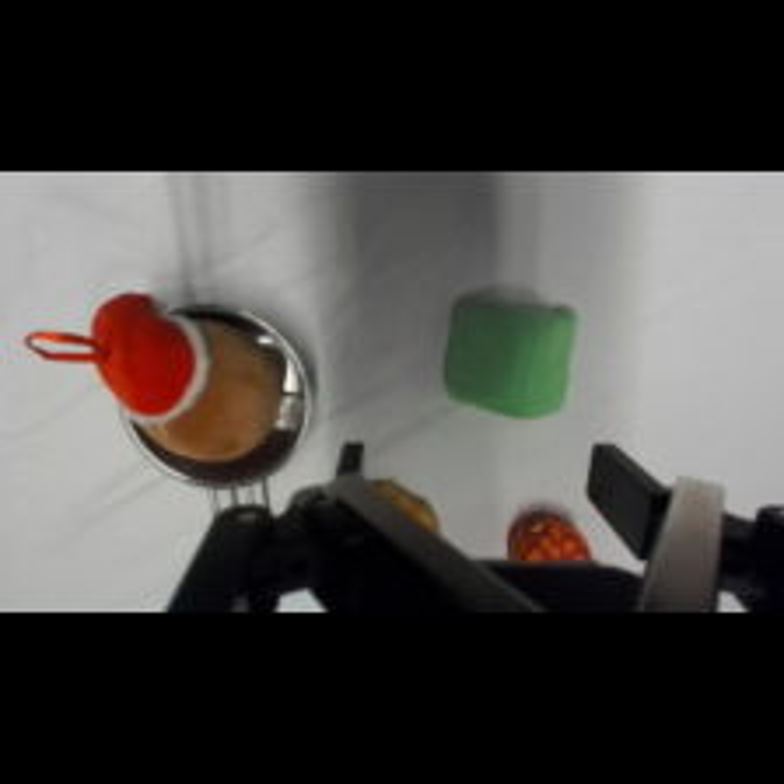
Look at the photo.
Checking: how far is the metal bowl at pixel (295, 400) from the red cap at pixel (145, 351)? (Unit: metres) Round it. 0.12 m
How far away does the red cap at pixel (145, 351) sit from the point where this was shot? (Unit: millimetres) 230 mm
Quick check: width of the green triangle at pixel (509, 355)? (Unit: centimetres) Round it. 9 cm
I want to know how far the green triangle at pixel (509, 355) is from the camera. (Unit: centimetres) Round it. 30 cm
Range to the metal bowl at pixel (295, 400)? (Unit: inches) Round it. 13 in
